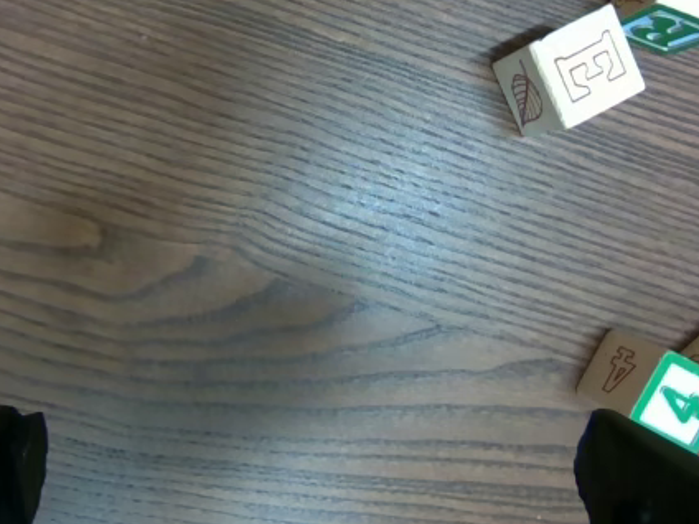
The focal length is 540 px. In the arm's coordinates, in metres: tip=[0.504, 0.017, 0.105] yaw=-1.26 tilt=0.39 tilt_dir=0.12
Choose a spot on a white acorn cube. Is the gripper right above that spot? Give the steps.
White acorn cube: at (569, 76)
Going straight down, the gripper lands at: (265, 318)
Error right in the image: about 0.097 m
Error up in the image: about 0.085 m
Image right, in the arm's axes = (cos(yaw), sin(yaw)) = (cos(-1.26), sin(-1.26)) = (0.306, -0.952)
Image up, in the arm's axes = (-sin(yaw), cos(yaw)) = (0.952, 0.306)
Move = error right * image right + error up * image up = 0.097 * (0.306, -0.952) + 0.085 * (0.952, 0.306) = (0.111, -0.066) m
Goal = tip + move = (0.504, 0.017) + (0.111, -0.066) = (0.615, -0.049) m
Distance to move = sqrt(0.111^2 + (-0.066)^2) = 0.129 m
Lined up (within 0.02 m)? 0.129 >= 0.02, so no
